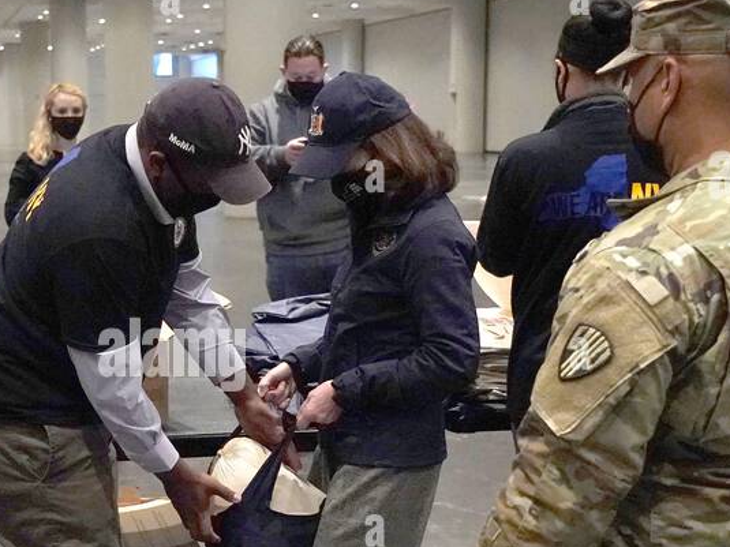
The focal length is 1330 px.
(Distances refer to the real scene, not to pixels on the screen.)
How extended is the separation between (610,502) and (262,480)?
1.35 meters

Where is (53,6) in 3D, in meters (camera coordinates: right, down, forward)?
(-7.27, -6.25, 31.16)

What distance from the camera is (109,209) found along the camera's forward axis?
9.25 feet

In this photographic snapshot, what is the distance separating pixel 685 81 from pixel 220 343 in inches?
63.3

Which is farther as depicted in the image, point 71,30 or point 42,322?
point 71,30

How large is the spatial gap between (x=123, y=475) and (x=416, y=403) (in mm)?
2963

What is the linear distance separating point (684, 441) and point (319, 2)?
112ft

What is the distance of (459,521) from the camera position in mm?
5437

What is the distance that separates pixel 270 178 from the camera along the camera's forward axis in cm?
519

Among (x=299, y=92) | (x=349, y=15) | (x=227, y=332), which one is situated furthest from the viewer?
(x=349, y=15)

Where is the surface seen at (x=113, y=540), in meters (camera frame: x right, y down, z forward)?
(-0.59, 0.63, 3.04)

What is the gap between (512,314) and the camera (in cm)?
401

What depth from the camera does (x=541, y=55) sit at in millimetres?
31600

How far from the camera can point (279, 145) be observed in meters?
5.56

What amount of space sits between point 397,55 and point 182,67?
13.9 metres

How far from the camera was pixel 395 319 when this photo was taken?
319 cm

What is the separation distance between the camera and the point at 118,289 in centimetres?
281

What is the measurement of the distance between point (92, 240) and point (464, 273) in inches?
34.8

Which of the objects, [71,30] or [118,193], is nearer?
[118,193]

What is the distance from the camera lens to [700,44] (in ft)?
6.72

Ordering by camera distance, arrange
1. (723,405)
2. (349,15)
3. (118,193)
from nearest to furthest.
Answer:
1. (723,405)
2. (118,193)
3. (349,15)

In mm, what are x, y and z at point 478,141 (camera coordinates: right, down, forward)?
(2680, -3171, 33654)

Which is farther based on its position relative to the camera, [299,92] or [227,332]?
[299,92]
